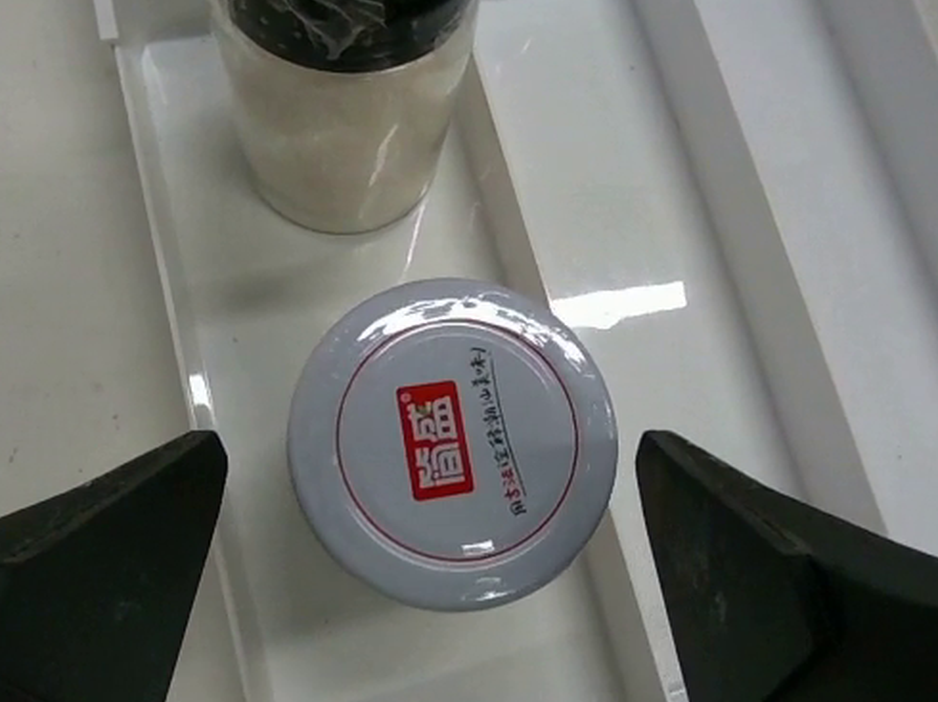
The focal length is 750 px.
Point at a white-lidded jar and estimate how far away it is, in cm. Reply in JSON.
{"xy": [450, 442], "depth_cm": 13.5}
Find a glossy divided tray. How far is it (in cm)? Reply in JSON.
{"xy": [753, 184], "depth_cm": 24.0}
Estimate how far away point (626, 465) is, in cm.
24.0
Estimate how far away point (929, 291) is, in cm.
27.3
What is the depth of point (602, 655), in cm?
22.5
